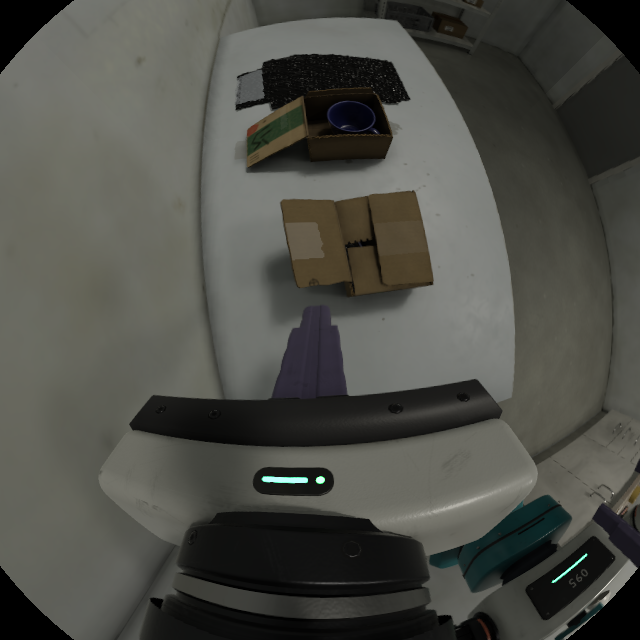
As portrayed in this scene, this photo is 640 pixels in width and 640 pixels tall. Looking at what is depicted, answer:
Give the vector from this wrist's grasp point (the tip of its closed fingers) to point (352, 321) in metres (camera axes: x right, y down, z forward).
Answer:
(0.056, 0.004, 0.194)

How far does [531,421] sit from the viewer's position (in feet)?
3.523

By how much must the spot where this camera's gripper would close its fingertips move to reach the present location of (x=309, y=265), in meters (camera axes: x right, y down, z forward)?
(-0.010, -0.062, 0.070)

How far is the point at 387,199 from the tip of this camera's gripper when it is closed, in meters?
0.214

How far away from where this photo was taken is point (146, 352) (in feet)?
0.773

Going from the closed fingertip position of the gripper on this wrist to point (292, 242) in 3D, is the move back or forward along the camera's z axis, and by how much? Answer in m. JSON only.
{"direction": "forward", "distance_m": 0.059}

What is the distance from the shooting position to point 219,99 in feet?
1.233

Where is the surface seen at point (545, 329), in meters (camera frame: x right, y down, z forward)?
(1.376, 0.058, 1.032)

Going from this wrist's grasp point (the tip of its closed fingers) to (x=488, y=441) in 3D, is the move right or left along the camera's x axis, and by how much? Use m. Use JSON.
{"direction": "right", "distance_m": 0.047}

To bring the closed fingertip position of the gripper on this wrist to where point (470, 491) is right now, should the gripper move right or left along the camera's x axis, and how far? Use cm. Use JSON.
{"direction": "right", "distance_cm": 3.5}

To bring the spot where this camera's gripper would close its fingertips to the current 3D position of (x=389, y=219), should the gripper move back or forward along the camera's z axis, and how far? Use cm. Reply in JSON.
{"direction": "forward", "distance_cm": 9.6}

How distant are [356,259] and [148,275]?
276mm

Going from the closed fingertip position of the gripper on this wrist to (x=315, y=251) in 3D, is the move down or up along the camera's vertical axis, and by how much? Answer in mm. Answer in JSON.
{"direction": "up", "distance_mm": 81}

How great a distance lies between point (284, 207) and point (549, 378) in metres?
1.802

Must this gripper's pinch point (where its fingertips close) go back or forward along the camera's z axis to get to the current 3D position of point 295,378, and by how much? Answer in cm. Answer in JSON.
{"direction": "back", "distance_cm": 10.2}

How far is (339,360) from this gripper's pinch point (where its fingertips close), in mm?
92

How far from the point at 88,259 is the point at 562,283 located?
1997 millimetres

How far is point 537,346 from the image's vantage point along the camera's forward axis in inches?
41.01

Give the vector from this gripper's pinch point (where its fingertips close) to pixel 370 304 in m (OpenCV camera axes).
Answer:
(0.086, -0.025, 0.191)

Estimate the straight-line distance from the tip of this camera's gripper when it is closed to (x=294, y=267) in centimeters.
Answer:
8.7
